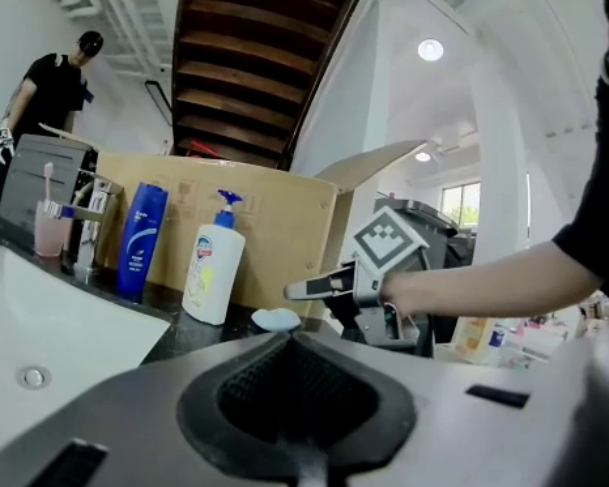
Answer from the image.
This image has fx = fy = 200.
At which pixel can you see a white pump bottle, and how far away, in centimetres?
(213, 272), 26.7 cm

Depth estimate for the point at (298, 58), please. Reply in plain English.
Approximately 128.6 cm.

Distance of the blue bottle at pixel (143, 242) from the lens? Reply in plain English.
26.5 cm, roughly.

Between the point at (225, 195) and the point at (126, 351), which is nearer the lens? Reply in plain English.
Looks like the point at (126, 351).

